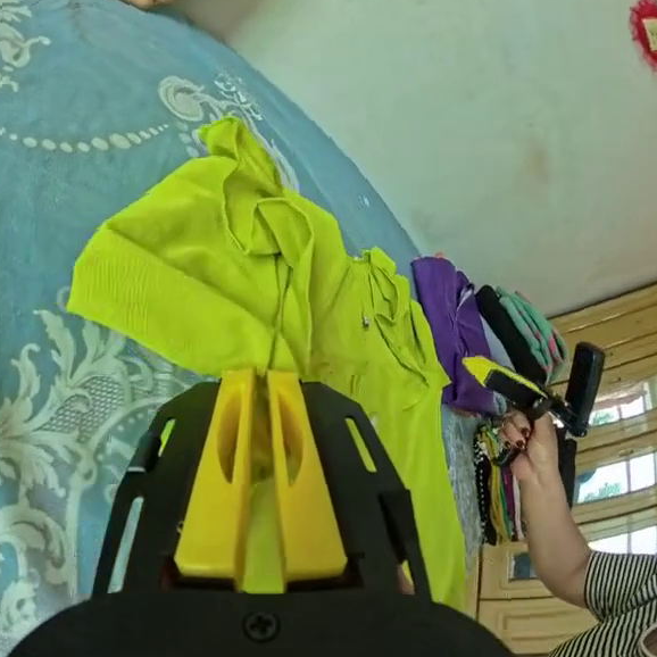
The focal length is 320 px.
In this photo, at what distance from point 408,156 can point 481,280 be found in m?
0.70

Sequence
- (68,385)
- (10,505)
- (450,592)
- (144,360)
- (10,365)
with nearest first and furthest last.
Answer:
(10,505) < (10,365) < (68,385) < (144,360) < (450,592)

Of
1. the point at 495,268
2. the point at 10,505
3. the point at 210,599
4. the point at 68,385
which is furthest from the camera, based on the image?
the point at 495,268

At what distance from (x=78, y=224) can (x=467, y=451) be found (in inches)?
38.62

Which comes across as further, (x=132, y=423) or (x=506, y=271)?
(x=506, y=271)

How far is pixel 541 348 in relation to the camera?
0.88 meters

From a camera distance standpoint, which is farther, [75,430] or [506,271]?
[506,271]

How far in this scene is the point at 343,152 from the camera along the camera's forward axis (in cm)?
70.9

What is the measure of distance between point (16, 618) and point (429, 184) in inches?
41.12

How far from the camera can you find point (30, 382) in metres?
0.11

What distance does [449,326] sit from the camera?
2.500ft

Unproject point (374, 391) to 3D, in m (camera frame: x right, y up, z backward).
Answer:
(0.060, -0.078, -0.403)

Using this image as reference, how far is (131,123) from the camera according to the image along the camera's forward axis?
0.724 ft

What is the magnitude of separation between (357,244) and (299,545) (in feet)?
1.74

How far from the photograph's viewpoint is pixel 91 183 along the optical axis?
17.2 cm

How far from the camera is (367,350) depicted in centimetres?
41.8

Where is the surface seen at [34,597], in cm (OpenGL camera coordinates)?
(-12.5, -11.5, -6.4)

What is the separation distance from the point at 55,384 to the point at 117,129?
223mm

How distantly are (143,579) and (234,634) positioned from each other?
0.02 meters

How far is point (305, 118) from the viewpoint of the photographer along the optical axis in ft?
1.94

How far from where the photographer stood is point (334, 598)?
0.147 ft

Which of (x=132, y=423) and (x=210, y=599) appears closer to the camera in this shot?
(x=210, y=599)

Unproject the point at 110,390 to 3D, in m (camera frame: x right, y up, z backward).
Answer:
(-0.117, -0.030, -0.144)
